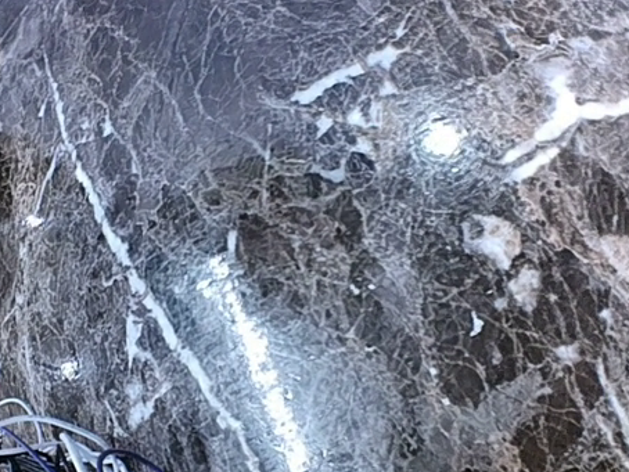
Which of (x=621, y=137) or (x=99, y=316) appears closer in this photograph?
(x=621, y=137)

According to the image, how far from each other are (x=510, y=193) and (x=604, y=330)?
0.141ft

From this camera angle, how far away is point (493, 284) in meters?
0.117

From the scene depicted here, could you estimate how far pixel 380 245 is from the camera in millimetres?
132

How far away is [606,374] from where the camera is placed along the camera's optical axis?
0.099m

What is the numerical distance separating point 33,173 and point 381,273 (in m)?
0.196

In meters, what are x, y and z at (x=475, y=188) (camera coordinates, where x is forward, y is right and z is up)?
(0.123, 0.044, 0.013)

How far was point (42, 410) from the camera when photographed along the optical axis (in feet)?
0.610

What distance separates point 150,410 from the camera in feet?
0.514

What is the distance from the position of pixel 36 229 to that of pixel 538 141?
0.221 metres

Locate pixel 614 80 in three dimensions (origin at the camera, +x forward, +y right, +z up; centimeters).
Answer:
(11.0, 8.4, 4.4)

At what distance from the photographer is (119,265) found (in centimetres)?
17.7

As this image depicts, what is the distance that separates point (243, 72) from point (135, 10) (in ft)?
0.304

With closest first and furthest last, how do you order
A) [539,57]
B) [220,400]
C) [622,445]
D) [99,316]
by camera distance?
[622,445], [539,57], [220,400], [99,316]

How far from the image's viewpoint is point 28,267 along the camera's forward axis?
0.209 meters

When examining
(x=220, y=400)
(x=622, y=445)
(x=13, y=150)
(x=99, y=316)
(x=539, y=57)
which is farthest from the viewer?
(x=13, y=150)

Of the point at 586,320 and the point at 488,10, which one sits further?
the point at 488,10

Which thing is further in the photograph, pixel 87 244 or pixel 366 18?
pixel 87 244

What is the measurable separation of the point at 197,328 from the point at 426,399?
7.9 centimetres

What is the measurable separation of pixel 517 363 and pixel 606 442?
3.2cm

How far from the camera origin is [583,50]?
0.116 m

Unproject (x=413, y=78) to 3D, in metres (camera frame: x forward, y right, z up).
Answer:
(0.137, 0.031, 0.048)

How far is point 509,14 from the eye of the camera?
5.00 inches
